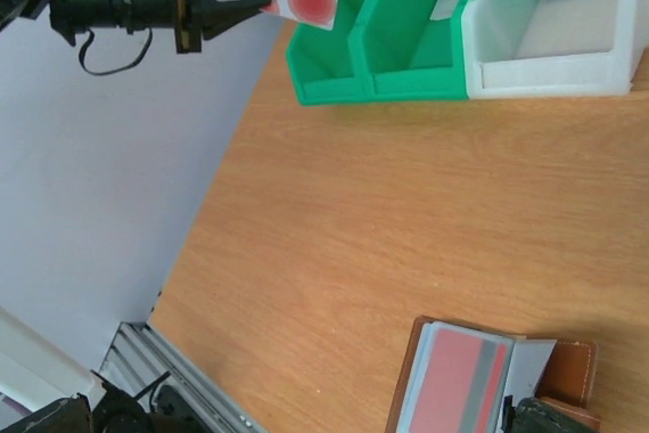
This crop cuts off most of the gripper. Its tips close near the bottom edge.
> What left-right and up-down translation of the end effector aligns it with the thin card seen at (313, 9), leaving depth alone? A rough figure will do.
right 1 inch, up 4 inches
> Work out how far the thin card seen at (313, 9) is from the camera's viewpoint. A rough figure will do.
~17 inches
